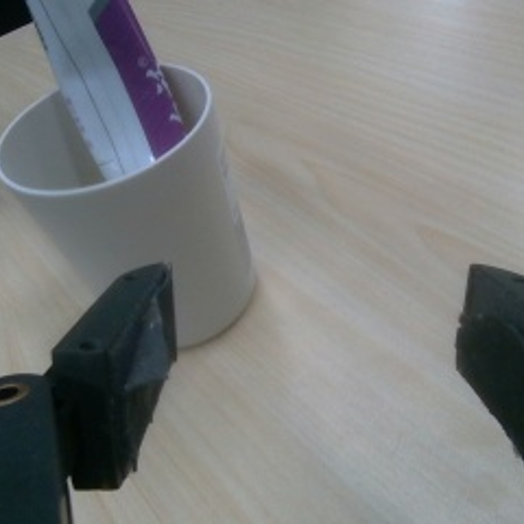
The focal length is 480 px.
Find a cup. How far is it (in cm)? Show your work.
Position in the image: (151, 217)
Edges: (52, 235), (232, 192)
Apparent span = sqrt((232 - 52)^2 + (235 - 192)^2) = 185 px
Physical span ≈ 6.2 cm
Distance = focal length * physical span / apparent span = 480 * 6.2 / 185 = 16.1 cm
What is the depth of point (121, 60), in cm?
16.6
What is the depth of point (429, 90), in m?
0.312
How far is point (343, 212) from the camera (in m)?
0.250
